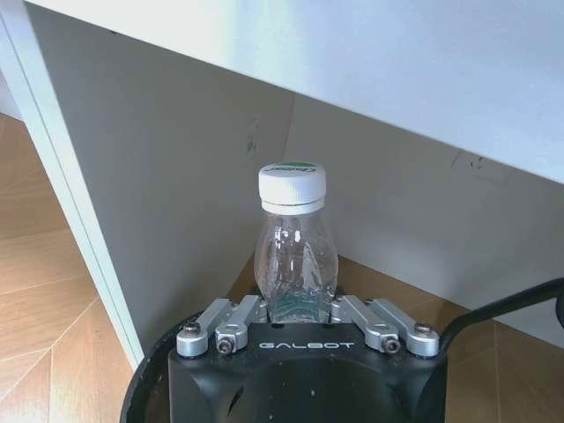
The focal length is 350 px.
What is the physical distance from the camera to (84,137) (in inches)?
8.72

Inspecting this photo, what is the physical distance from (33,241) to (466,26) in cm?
93.2

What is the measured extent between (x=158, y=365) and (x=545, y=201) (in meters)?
0.668

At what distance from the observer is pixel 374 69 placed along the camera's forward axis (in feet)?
0.299

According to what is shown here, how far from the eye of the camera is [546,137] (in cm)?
8.5

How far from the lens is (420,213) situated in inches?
28.15

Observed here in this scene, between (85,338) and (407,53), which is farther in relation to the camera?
(85,338)

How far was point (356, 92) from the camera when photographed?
9.6 cm

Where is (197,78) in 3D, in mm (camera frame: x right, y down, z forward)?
(-75, -127, 321)

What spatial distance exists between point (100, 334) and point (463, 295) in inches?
31.26

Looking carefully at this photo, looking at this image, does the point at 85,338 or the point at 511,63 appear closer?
the point at 511,63

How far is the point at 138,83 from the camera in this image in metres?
0.250

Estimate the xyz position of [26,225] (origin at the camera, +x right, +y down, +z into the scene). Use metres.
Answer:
(-0.595, 0.025, 0.810)

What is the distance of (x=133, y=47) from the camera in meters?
0.232

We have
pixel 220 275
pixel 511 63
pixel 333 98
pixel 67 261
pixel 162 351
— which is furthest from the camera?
pixel 67 261

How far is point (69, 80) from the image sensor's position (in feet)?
0.643

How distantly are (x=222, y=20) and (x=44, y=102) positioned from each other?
15.5cm
